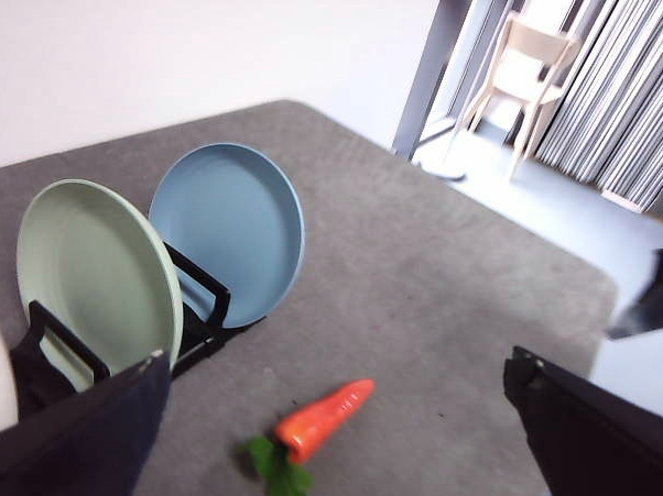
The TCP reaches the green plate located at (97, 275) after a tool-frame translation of 9 inches to the left, 4 inches down and 13 inches forward.
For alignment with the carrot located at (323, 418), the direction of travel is left.
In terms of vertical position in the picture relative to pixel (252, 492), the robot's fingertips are further up.
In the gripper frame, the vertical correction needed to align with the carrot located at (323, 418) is 9 inches down.
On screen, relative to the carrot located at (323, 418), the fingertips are higher.
